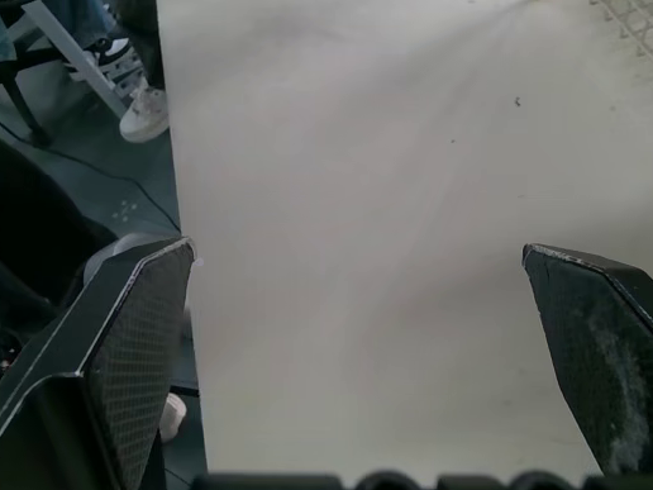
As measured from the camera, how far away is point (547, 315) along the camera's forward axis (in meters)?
0.09

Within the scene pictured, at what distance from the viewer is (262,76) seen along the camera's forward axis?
1.005 ft

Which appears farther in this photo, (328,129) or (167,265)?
(328,129)

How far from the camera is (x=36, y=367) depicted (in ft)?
0.20

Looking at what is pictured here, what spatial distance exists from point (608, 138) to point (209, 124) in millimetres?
216

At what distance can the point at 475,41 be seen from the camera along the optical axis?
265 mm

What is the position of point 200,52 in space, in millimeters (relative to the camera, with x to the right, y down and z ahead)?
(-88, -134, 340)

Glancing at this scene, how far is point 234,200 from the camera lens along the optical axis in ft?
0.87

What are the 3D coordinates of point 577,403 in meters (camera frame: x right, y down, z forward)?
(0.042, 0.026, 0.083)

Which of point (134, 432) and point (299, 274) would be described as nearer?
point (134, 432)

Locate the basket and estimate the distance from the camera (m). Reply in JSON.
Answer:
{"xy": [630, 8], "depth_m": 0.241}

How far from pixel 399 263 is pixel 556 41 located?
143 millimetres

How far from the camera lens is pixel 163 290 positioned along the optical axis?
0.09 m

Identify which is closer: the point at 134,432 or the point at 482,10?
the point at 134,432

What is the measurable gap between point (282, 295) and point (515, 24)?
0.620 ft

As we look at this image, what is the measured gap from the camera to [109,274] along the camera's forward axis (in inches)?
2.95

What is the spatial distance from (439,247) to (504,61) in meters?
0.11

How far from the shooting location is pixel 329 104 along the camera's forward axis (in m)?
0.28
